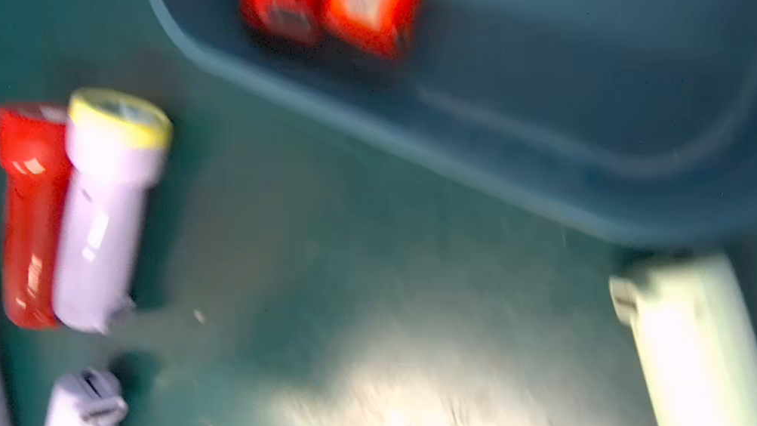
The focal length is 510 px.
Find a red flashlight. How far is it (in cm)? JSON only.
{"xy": [29, 125], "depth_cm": 26.7}
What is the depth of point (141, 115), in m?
0.259
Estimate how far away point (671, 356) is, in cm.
17.4
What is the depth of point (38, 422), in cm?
35.5
